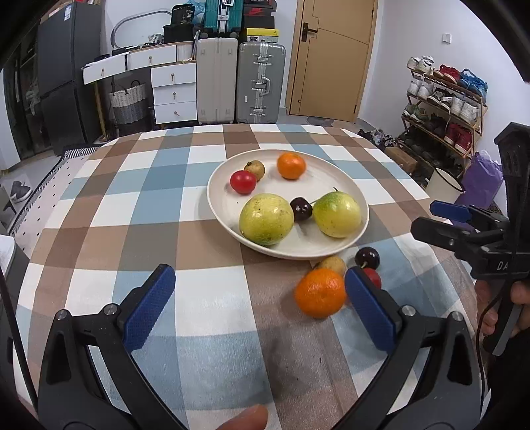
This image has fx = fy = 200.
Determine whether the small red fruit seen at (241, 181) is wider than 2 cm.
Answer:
yes
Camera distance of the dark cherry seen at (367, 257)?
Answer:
20.5 cm
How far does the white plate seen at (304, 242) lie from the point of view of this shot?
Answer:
24.2 cm
